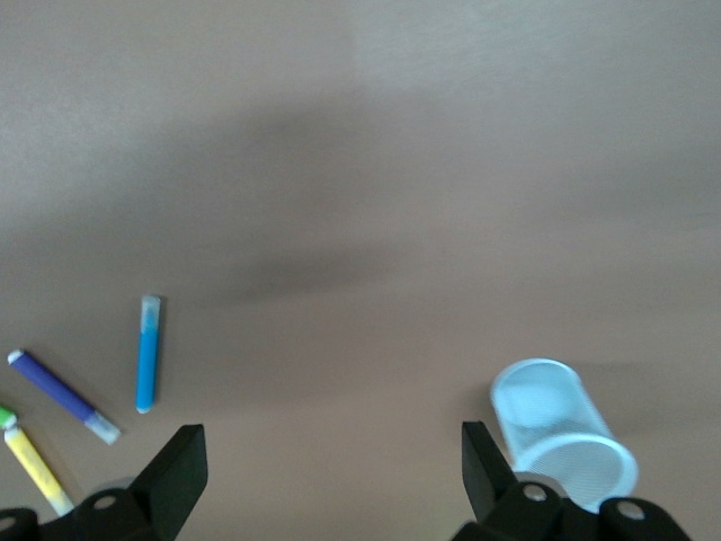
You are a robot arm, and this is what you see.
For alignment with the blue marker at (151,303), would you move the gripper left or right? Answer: left
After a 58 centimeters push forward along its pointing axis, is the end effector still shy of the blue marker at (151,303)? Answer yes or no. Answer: no
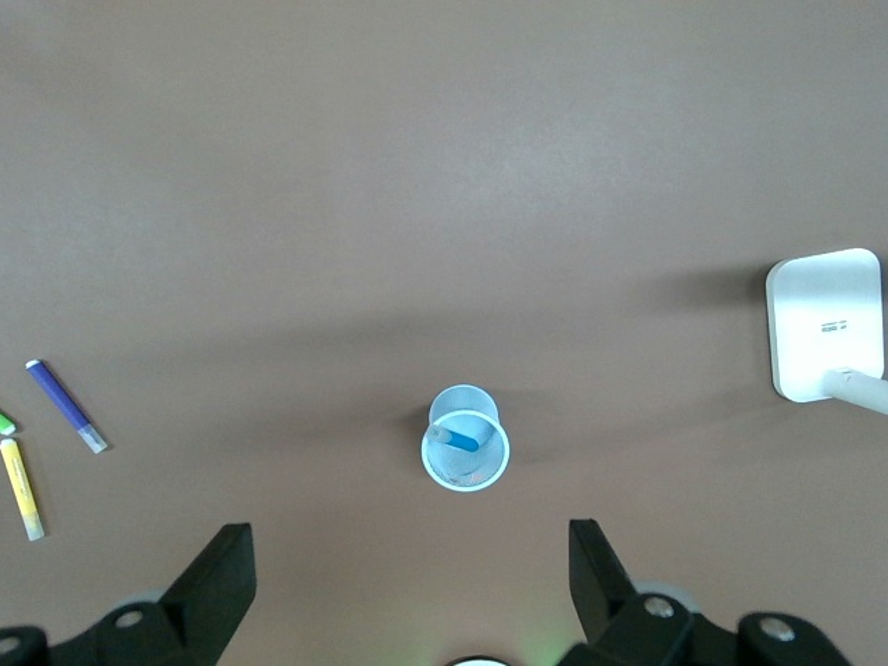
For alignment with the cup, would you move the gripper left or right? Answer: right
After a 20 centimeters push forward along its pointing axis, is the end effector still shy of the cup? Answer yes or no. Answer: yes
